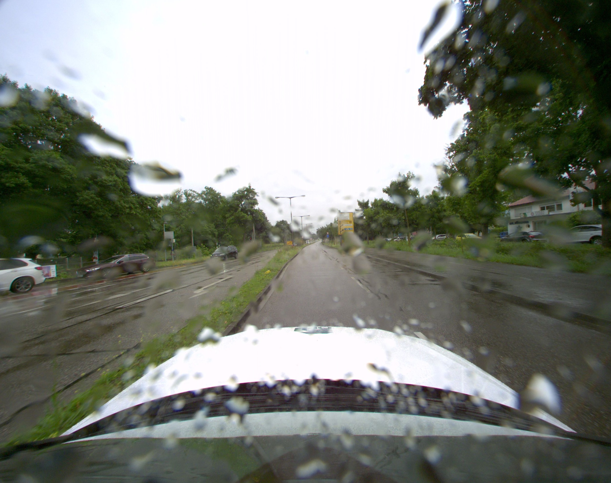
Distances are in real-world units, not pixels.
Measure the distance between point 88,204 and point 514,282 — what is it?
36990 millimetres

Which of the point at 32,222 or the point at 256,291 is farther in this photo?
the point at 32,222

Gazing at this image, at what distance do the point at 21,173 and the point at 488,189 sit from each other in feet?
158

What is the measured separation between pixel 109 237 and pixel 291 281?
3343 centimetres

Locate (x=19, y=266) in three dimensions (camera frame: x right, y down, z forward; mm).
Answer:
(-14073, 1276, 11103)

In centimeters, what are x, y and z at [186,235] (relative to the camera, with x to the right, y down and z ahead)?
(-3102, -114, 5766)

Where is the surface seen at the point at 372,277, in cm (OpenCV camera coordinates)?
(250, 149, 914)

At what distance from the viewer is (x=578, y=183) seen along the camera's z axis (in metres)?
12.1

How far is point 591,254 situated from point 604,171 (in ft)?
25.7

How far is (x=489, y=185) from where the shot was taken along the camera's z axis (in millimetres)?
21626

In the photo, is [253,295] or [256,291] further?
[256,291]

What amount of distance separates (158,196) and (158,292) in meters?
49.6

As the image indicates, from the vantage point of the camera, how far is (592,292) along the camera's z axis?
16.7 feet

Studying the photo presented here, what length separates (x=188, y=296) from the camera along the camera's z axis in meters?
6.83

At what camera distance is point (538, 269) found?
8091 mm

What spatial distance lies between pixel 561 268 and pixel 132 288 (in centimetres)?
1598

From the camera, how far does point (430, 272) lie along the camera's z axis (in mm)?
9449

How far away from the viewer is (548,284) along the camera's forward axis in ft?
19.8

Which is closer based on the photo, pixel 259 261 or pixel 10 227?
pixel 259 261

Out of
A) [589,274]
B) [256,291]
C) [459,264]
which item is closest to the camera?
[256,291]

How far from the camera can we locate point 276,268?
1120 cm

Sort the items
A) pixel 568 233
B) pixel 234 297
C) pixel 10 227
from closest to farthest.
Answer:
pixel 234 297 < pixel 568 233 < pixel 10 227

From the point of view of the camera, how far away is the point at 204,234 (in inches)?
2280
